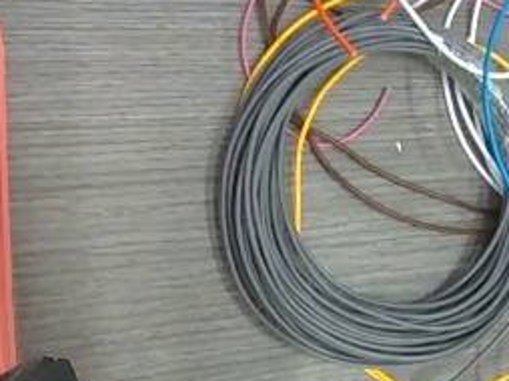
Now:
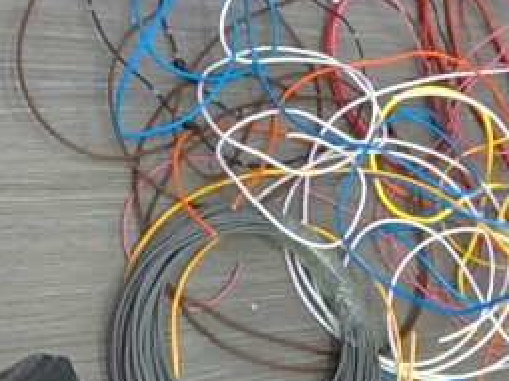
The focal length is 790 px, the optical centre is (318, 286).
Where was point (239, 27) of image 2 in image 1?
out of view
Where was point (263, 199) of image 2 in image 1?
[422, 8]
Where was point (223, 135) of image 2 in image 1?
out of view
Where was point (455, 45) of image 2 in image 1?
out of view
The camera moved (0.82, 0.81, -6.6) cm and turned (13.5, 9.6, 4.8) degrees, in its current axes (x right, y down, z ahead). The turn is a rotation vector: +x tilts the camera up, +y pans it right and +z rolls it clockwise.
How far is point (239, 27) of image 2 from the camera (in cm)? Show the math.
Match in image 1: out of view, so can't triangulate
Depth by eye ~ 38.6 cm
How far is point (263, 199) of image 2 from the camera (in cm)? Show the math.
Match in image 1: (422, 8)
Lens distortion: small
Corrected for the turn = (422, 8) rotated by (-13.5, -9.6, -4.8) degrees = (272, 204)
Disparity in x = 272 - 263 = 9 px, too small to triangulate
Depth by eye ~ 36.6 cm
